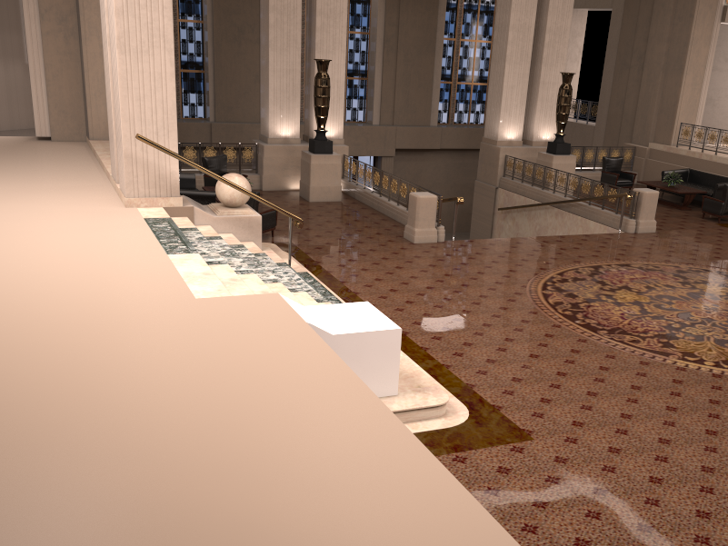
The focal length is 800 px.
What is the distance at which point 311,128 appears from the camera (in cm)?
1841

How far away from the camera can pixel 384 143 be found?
84.9ft

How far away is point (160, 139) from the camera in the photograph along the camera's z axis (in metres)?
10.8

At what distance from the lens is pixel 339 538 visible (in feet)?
12.5

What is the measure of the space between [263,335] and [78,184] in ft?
22.6

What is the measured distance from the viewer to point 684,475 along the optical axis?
21.2 ft

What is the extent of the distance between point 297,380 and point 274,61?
42.9ft

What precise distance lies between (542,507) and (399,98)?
21.4 meters

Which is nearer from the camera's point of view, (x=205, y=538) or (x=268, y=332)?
(x=205, y=538)

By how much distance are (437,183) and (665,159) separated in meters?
8.54

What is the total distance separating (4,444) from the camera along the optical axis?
15.0 feet

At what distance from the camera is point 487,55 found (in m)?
27.5

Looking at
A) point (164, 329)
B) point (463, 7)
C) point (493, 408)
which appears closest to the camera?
point (164, 329)

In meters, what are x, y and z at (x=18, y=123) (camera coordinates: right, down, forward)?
(-9.39, -4.04, 22.85)

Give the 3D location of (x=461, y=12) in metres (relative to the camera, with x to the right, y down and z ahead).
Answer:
(3.16, -8.36, 26.68)

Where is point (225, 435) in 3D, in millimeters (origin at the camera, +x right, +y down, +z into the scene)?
(-831, 978, 4788)

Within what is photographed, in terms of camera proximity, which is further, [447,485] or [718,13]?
[718,13]

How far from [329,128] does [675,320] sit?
1004cm

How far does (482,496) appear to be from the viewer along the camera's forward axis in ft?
19.8

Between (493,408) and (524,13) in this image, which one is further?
(524,13)

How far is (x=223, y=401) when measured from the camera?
5251mm

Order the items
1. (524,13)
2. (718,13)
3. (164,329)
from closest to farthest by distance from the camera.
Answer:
1. (164,329)
2. (524,13)
3. (718,13)

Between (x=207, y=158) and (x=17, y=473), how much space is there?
41.5ft
